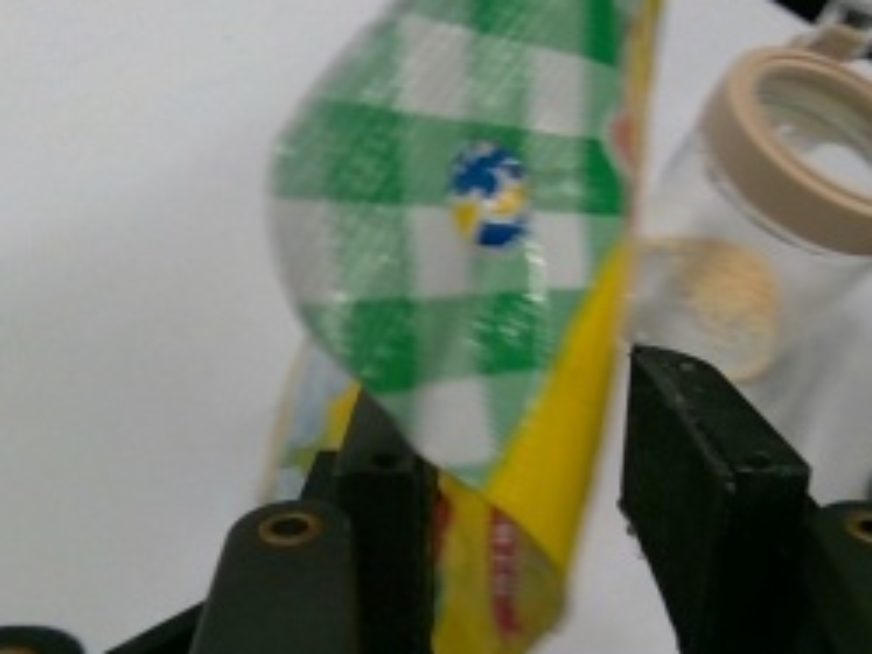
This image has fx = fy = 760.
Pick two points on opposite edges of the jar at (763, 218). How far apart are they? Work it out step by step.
True size ~ 7.2 cm
Endpoints: (673, 158), (857, 281)
Size in pixels = sqrt((857 - 673)**2 + (281 - 158)**2) = 221 px
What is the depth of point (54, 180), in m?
0.268
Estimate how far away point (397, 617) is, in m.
0.080
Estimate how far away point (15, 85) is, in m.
0.285
